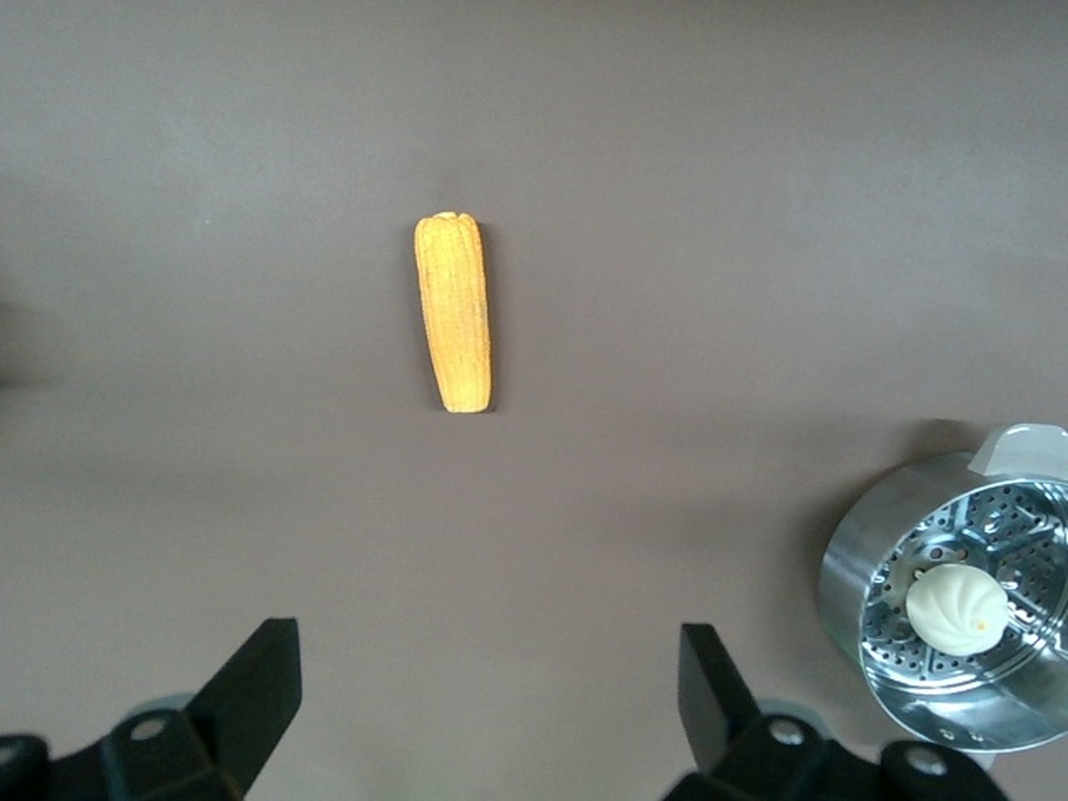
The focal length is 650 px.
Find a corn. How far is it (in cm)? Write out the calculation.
Position in the image: (446, 237)
Edge pixels: (443, 212), (468, 411)
Size in pixels = √((468 − 443)² + (411 − 212)²) = 201 px
Real size ≈ 15.5 cm
Distance from the camera = focal length × real size / size in pixels = 650 × 15.5 / 201 = 50.1 cm
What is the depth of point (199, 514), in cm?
57.0
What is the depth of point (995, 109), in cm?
50.1
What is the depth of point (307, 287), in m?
0.529
